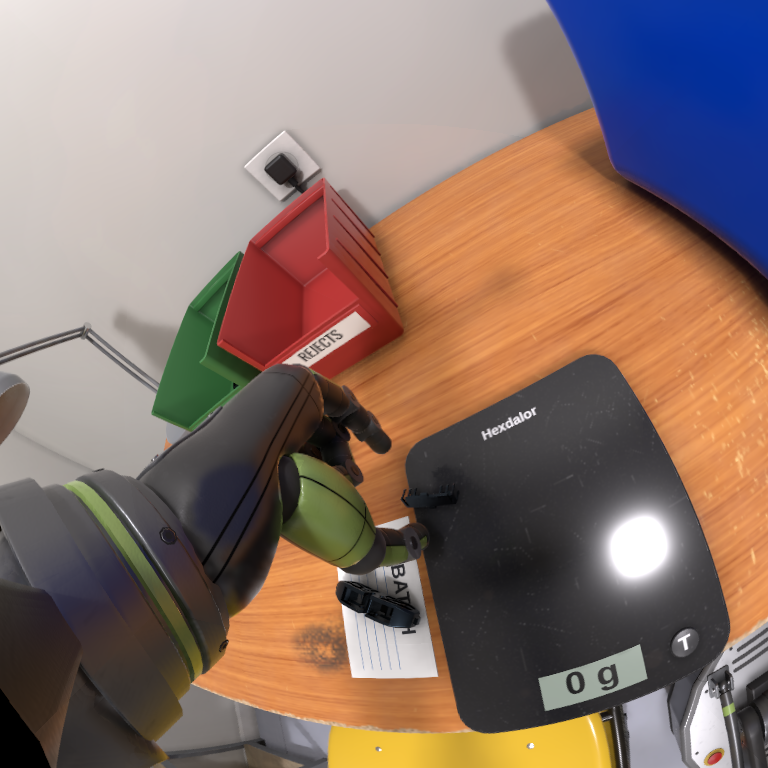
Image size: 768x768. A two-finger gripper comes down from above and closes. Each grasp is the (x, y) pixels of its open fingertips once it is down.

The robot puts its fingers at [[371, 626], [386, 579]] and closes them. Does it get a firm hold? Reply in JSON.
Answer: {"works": true}

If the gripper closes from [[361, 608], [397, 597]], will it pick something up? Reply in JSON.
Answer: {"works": false, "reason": "too_narrow"}

